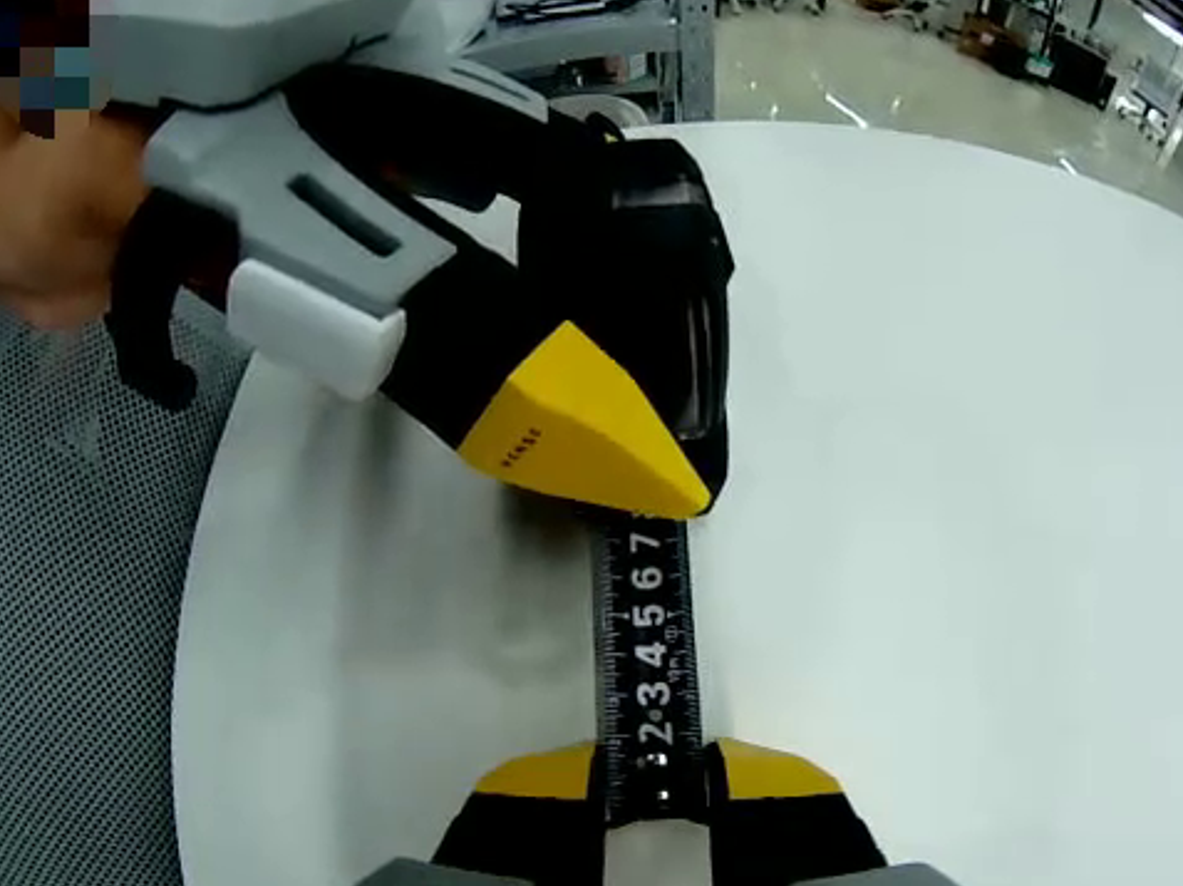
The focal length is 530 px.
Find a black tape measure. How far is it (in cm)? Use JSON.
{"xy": [651, 733], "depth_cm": 11.0}
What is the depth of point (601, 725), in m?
0.111
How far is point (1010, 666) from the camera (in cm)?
12.6
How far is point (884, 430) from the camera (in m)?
0.162
